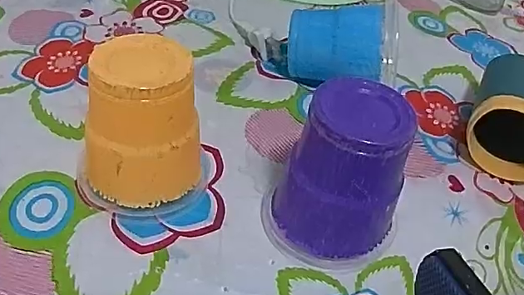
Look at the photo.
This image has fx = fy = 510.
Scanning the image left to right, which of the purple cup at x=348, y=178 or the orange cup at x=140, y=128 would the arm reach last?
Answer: The purple cup
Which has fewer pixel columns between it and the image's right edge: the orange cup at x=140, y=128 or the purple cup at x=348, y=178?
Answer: The purple cup
